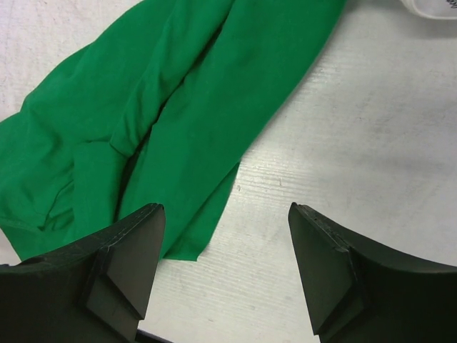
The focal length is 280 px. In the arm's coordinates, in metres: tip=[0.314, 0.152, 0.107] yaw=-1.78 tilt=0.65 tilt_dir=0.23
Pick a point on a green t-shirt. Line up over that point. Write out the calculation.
Green t-shirt: pixel (178, 93)
Spot straight below the gripper: (261, 159)
Gap right in the picture ~ -0.073 m
Gap up in the picture ~ 0.055 m
Picture right, in the arm's axes = (cos(yaw), sin(yaw)) = (cos(-1.78), sin(-1.78)) = (-0.208, -0.978)
Picture up, in the arm's axes = (-sin(yaw), cos(yaw)) = (0.978, -0.208)
Move = gap right * picture right + gap up * picture up = -0.073 * (-0.208, -0.978) + 0.055 * (0.978, -0.208) = (0.069, 0.060) m
Goal = tip + move = (0.314, 0.152) + (0.069, 0.060) = (0.383, 0.212) m
Length of the move = sqrt(0.069**2 + 0.060**2) = 0.091 m
Lined up to begin with (within 0.02 m)? 0.091 >= 0.02, so no
